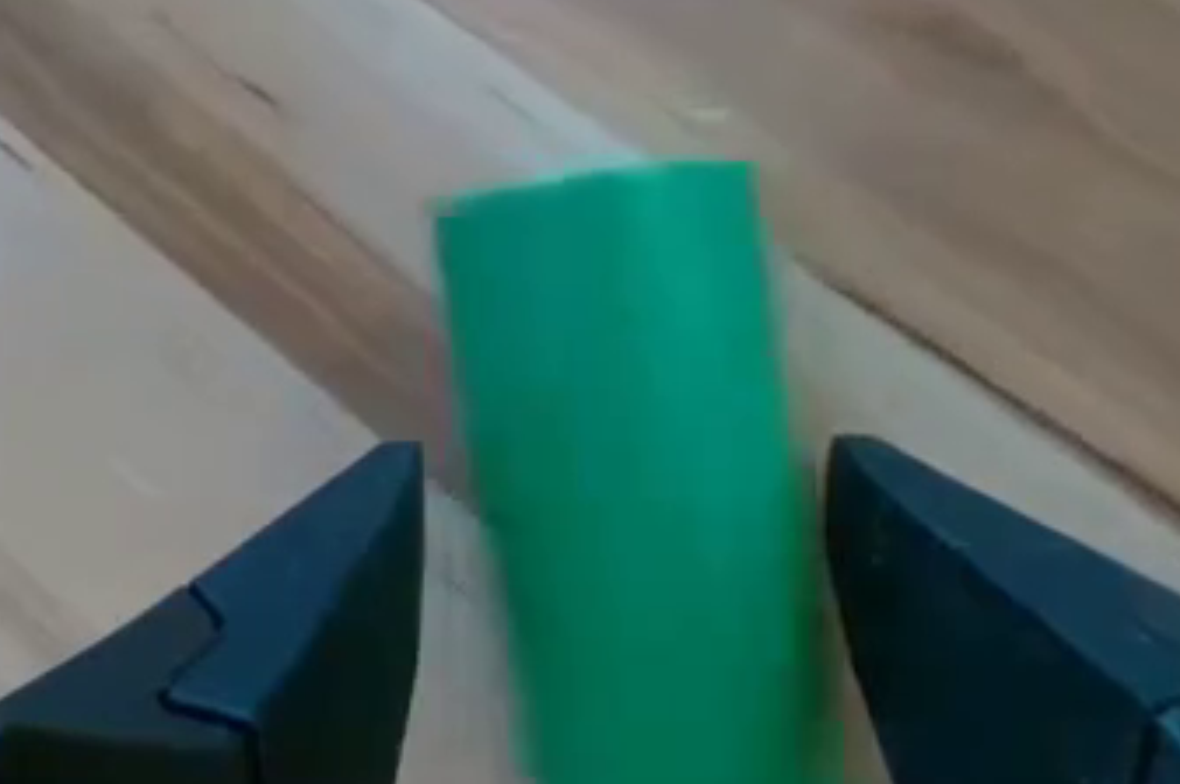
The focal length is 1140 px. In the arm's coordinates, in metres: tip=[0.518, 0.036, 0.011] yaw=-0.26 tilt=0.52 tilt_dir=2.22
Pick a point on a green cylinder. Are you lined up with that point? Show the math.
Green cylinder: pixel (646, 537)
Spot straight below the gripper: (635, 483)
Gap right in the image ≈ 0.004 m
Gap up in the image ≈ -0.002 m
Image right, in the arm's axes = (cos(yaw), sin(yaw)) = (cos(-0.26), sin(-0.26)) = (0.966, -0.257)
Image up, in the arm's axes = (-sin(yaw), cos(yaw)) = (0.257, 0.966)
Move = gap right · image right + gap up · image up = 0.004 · (0.966, -0.257) + (-0.002) · (0.257, 0.966) = (0.003, -0.003) m
New position = tip + move = (0.518, 0.036) + (0.003, -0.003) = (0.521, 0.033) m
Distance to move = √(0.003² + (-0.003)²) = 0.004 m
Lined up (within 0.02 m)? 0.004 < 0.02, so yes
